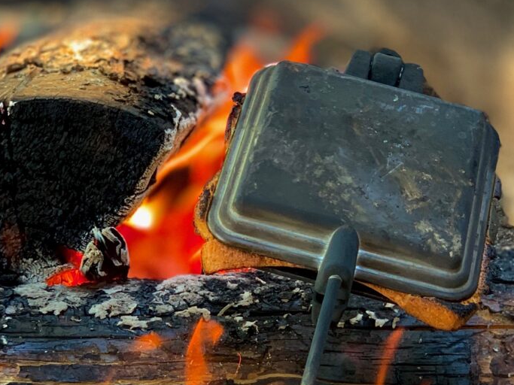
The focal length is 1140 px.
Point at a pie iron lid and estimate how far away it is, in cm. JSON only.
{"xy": [358, 179], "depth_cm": 45.0}
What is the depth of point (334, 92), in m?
0.470
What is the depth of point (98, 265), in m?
0.528
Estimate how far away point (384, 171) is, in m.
0.453
